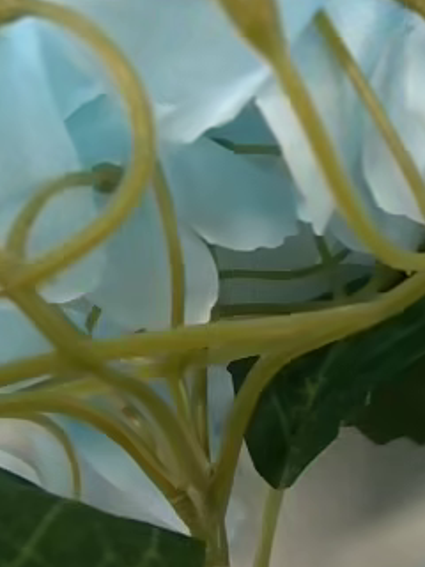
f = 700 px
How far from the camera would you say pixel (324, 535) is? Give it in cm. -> 12.5
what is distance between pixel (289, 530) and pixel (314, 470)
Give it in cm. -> 1.2
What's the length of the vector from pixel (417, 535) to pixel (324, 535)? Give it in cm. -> 1.7
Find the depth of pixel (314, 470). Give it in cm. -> 12.8
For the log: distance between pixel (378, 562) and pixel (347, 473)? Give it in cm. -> 1.7
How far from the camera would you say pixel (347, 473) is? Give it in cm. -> 12.7
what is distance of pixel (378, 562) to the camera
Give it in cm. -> 12.2
